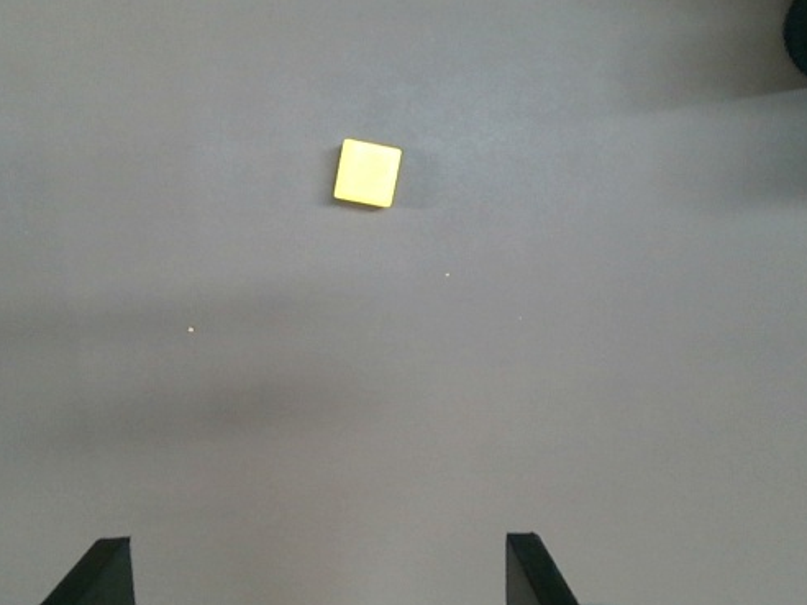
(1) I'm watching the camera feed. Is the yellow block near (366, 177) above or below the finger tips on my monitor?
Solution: In the photo, the yellow block near (366, 177) is above the finger tips.
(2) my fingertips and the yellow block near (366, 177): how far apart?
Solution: It measures 41.2 cm.
